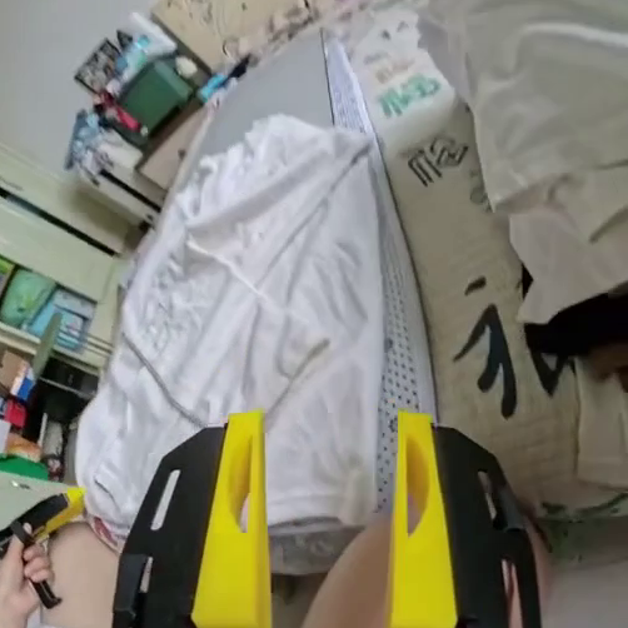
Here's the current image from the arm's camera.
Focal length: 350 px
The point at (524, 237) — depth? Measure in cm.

20.5

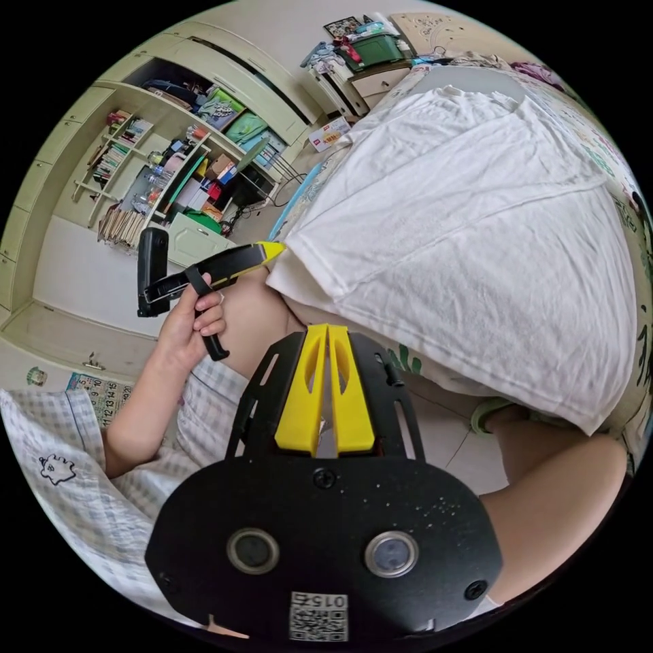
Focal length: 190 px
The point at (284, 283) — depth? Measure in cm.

31.5

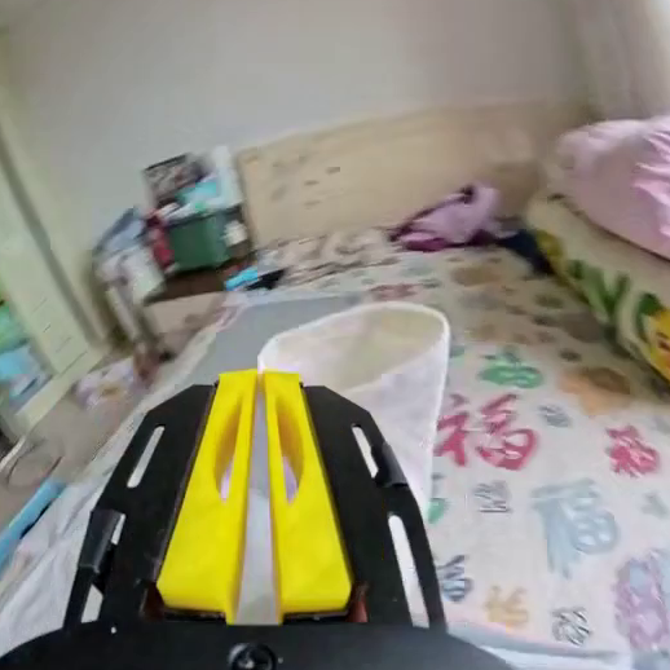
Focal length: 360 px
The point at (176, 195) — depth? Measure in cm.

220.9

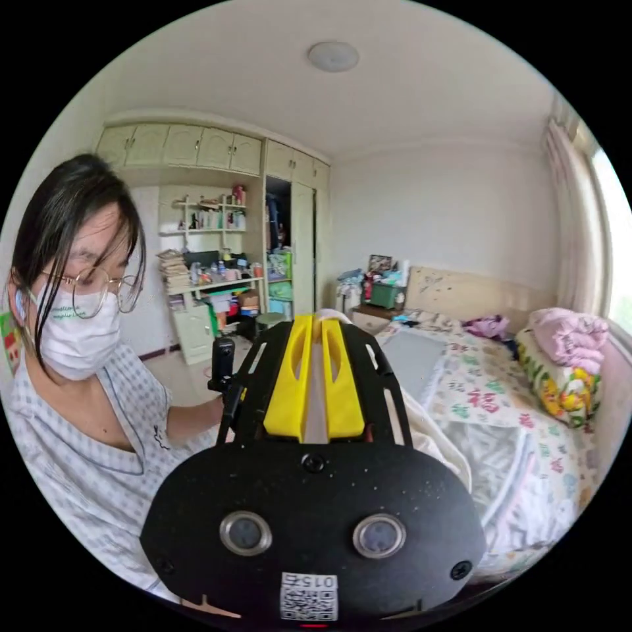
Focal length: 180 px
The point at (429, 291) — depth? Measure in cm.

229.0

